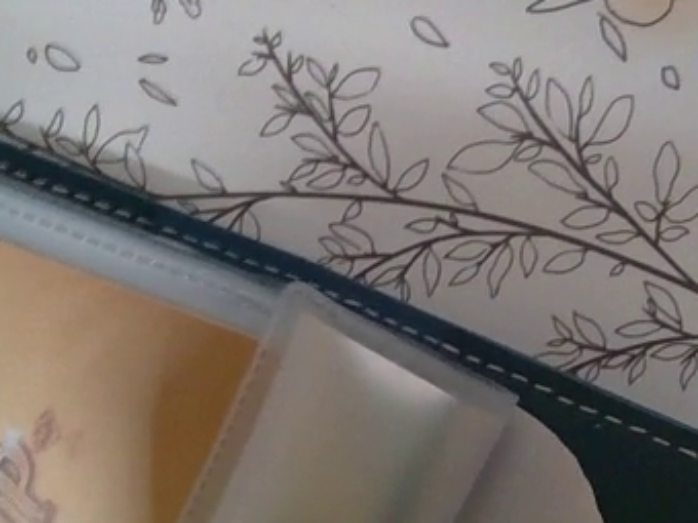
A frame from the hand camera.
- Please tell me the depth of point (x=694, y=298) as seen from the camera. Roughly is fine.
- About 0.11m.
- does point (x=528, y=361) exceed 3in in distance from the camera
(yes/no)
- Yes.
